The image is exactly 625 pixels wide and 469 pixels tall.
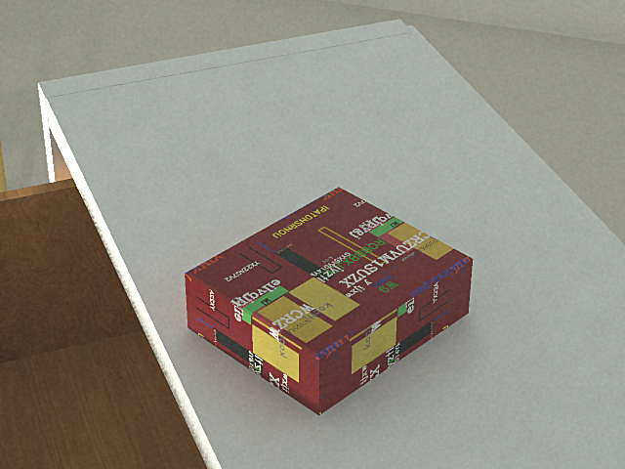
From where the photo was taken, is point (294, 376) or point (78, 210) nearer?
point (294, 376)

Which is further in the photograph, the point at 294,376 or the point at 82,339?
the point at 82,339

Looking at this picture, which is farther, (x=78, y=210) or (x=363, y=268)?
(x=78, y=210)

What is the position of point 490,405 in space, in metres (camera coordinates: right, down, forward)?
(0.065, 0.063, 0.531)

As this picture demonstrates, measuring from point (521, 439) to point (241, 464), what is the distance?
0.329 ft

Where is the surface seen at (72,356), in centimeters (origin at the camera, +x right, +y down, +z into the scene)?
(-12.8, 6.5, 77.6)

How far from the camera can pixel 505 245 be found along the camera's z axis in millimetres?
614

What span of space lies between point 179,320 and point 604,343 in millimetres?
166

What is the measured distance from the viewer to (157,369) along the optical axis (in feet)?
2.517

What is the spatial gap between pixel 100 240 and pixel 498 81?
3.209 metres

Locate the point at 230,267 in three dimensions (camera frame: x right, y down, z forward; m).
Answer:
(-0.031, 0.012, 0.553)

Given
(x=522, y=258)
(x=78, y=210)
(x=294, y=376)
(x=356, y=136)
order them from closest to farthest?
(x=294, y=376)
(x=522, y=258)
(x=356, y=136)
(x=78, y=210)

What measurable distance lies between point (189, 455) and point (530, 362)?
225 mm

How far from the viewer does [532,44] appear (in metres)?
4.050

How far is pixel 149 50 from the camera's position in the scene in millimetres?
4015

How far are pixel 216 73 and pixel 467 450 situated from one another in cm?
29.4

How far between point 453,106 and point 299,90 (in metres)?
0.077

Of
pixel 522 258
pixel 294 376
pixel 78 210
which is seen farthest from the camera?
pixel 78 210

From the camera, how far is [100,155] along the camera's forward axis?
672 millimetres

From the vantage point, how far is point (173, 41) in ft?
13.315

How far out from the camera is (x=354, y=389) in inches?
21.09

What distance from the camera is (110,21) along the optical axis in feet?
13.634

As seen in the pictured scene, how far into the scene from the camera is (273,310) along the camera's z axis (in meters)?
0.532
